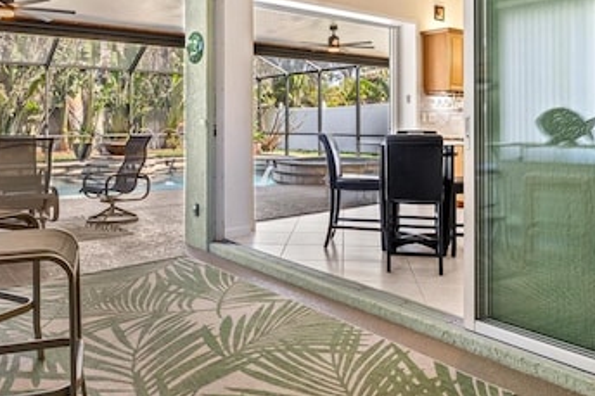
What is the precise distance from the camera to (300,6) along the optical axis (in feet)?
17.0

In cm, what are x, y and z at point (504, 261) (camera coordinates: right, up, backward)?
(94, -28, -258)

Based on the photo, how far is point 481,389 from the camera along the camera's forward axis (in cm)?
229

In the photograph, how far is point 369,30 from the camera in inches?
358

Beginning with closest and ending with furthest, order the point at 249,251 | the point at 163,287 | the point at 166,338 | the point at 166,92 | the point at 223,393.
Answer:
the point at 223,393 < the point at 166,338 < the point at 163,287 < the point at 249,251 < the point at 166,92

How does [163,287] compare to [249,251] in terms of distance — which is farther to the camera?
[249,251]

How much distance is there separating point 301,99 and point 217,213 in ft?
25.8

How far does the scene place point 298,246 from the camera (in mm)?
4518

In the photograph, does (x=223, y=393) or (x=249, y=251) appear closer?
(x=223, y=393)

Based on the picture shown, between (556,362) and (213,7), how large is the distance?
356cm

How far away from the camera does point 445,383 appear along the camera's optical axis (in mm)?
2343

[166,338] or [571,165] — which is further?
[166,338]

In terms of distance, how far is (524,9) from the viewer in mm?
2367

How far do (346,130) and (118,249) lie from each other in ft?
24.1

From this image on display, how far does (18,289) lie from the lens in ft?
11.3

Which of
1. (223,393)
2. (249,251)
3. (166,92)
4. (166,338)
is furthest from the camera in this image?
(166,92)

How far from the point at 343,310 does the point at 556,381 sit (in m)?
1.16

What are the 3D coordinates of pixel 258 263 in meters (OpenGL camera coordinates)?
(-0.29, -0.46, -4.01)

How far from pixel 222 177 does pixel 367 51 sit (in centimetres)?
663

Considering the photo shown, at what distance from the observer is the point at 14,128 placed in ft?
31.9

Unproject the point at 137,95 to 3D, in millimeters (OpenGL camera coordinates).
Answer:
(-3214, 2055, -10614)

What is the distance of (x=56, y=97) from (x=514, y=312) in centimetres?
943

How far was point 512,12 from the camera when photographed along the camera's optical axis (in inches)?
94.9
